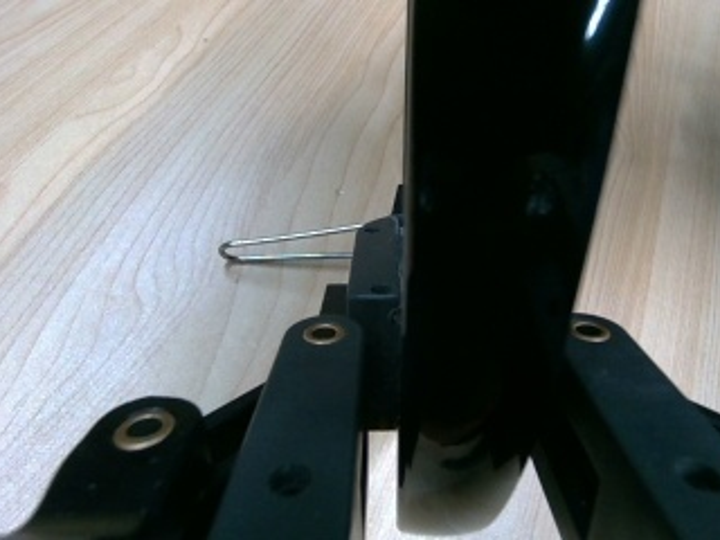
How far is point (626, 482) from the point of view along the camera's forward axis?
5.3 centimetres

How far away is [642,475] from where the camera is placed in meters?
0.051

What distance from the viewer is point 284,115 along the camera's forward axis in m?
0.243

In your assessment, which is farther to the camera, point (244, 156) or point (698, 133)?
point (698, 133)

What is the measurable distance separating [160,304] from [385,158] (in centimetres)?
12.1

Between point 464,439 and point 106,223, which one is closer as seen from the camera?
point 464,439

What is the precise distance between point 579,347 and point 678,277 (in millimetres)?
196

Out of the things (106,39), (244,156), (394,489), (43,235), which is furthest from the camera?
(106,39)

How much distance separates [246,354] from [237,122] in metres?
0.115

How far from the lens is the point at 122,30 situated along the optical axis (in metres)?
0.255

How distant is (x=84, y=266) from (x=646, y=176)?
27.7cm

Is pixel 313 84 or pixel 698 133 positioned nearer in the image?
pixel 313 84

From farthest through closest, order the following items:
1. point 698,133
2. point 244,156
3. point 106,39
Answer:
point 698,133
point 106,39
point 244,156

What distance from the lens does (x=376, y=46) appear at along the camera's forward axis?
0.907 ft

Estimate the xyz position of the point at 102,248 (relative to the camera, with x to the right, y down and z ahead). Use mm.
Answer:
(-101, -8, 199)

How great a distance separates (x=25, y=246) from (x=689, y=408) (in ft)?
0.721

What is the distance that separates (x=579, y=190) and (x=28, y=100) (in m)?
0.257

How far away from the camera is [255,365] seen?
0.185 metres

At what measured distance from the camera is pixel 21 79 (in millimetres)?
232

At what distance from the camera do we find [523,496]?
0.174m

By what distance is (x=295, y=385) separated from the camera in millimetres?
69

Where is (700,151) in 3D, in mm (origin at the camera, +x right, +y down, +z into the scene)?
(202, -70, 273)

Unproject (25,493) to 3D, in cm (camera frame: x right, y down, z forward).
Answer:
(-10.3, 7.0, 15.8)
